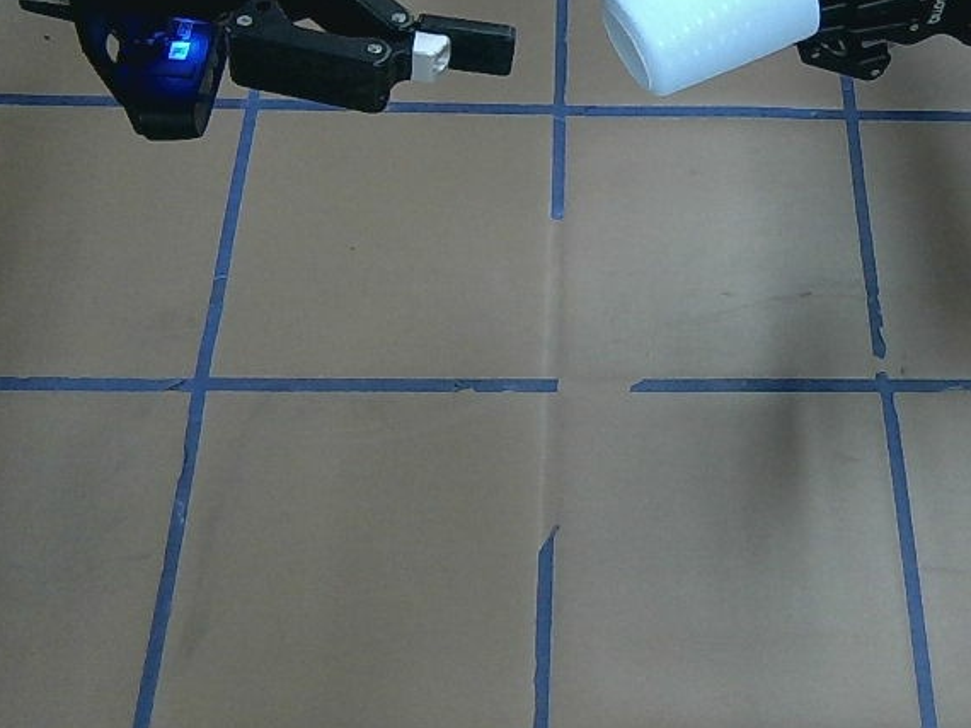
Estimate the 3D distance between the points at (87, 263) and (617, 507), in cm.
43.2
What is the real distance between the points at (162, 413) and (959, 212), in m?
0.614
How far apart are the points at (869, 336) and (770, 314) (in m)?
0.075
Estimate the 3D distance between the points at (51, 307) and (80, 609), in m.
0.223
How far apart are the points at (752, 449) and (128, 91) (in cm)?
49.0
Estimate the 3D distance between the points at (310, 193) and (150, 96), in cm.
41.3
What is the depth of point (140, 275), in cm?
87.8
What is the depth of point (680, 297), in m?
0.892
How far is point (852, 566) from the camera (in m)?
0.798
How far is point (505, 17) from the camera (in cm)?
101.3
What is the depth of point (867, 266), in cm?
91.0
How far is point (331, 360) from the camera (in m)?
0.855
